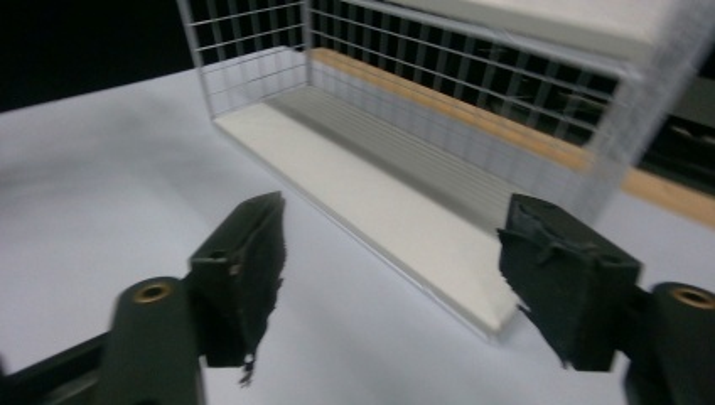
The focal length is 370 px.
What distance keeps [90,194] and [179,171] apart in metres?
0.084

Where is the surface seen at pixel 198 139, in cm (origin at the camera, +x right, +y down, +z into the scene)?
(-19.0, -7.5, 43.9)

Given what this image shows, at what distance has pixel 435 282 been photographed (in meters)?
0.276

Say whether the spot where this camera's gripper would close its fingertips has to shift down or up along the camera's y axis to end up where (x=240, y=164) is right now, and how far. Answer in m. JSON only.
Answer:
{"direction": "up", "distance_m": 0.048}

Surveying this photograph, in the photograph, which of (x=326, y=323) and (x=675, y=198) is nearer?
(x=326, y=323)

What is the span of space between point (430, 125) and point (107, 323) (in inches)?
14.85

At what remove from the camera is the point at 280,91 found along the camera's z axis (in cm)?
51.6

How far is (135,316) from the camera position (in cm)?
6.1

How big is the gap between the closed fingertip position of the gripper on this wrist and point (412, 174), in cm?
26.9

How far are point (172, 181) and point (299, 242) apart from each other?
6.40 inches

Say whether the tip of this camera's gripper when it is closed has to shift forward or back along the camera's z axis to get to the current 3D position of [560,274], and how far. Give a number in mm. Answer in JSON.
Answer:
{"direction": "back", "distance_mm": 38}

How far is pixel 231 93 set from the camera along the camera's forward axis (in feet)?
1.731

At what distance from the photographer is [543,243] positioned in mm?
79

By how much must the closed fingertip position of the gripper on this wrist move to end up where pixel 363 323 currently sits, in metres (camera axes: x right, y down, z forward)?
(-0.004, 0.080, 0.148)

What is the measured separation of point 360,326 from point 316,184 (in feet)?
0.499

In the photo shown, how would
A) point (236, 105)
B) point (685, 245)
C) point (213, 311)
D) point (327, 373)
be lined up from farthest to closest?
point (236, 105) > point (685, 245) > point (327, 373) > point (213, 311)

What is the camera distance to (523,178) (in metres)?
0.379

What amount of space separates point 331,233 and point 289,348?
4.29 inches

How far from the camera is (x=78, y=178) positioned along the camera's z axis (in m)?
0.377

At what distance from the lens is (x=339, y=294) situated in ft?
0.915

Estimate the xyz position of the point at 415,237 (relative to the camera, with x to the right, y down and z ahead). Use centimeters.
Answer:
(5.0, 2.9, 31.0)

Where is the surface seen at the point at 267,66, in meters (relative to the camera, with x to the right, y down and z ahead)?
(-0.150, -0.226, 0.611)

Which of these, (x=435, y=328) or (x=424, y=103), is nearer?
(x=435, y=328)

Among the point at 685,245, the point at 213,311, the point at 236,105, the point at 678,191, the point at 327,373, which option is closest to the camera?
the point at 213,311

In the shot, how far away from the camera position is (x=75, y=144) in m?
0.424

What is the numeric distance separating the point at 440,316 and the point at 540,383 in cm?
7.3
